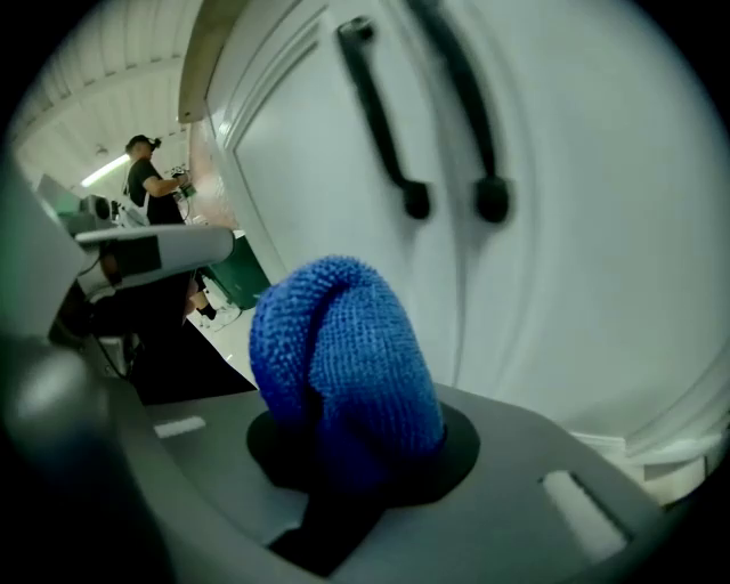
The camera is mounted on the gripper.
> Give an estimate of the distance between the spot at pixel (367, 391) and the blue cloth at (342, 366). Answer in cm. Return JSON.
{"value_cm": 1.0}
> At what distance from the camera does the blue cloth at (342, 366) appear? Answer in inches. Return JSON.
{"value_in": 1.9}
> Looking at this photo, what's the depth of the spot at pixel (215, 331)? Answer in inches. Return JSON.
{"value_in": 44.2}
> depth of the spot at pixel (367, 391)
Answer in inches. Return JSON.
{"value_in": 1.8}
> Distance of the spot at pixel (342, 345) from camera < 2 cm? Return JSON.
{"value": false}
